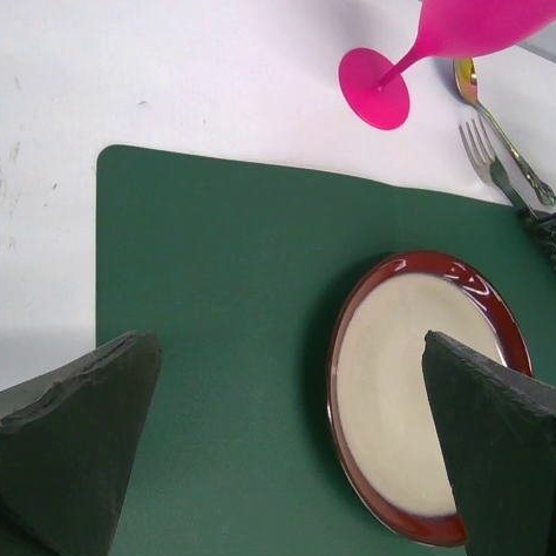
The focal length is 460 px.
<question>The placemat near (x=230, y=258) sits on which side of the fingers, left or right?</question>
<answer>left</answer>
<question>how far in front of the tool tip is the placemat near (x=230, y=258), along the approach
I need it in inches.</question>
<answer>4.6 inches</answer>
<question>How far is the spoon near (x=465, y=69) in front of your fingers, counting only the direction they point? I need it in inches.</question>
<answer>14.0 inches</answer>
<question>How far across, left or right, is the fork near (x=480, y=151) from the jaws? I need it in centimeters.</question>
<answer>right by 18.3 centimeters</answer>
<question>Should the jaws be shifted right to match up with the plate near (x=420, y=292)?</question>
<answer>yes</answer>
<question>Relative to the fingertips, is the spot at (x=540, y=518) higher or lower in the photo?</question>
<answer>lower</answer>
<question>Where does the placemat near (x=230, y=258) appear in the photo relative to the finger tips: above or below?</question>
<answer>above</answer>
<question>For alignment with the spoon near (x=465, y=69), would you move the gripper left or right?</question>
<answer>right</answer>
